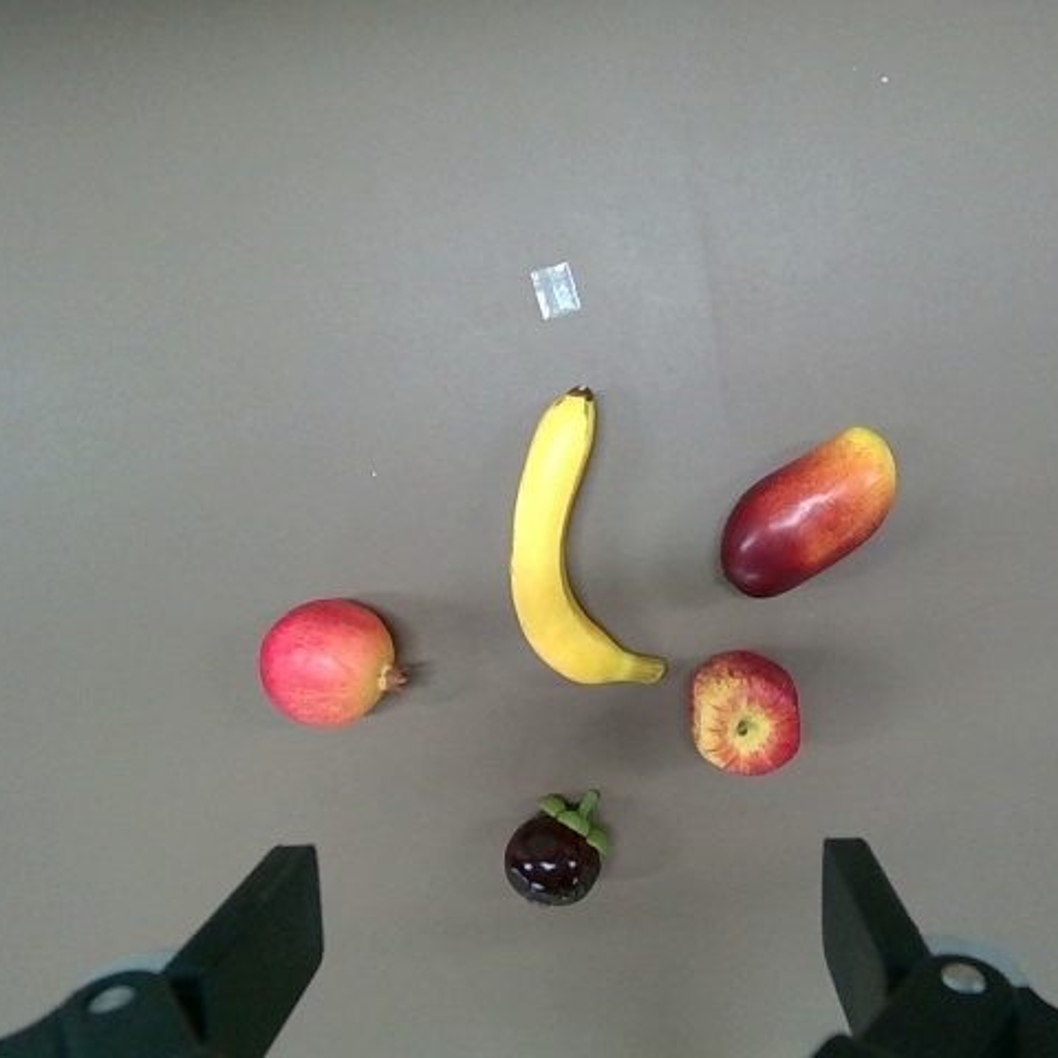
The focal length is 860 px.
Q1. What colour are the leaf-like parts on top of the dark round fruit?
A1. Bright green

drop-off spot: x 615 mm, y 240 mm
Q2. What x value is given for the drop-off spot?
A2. The x value for the drop-off spot is 615 mm.

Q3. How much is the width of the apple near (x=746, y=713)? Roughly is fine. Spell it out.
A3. six centimetres

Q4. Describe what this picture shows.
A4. Several pieces of fruit, or lifelike models of them, lie spread out on a plain grey-brown surface with a small shiny square, while two black gripper jaws show at the bottom.

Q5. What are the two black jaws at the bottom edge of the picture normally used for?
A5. They are used to grip and pick up objects.

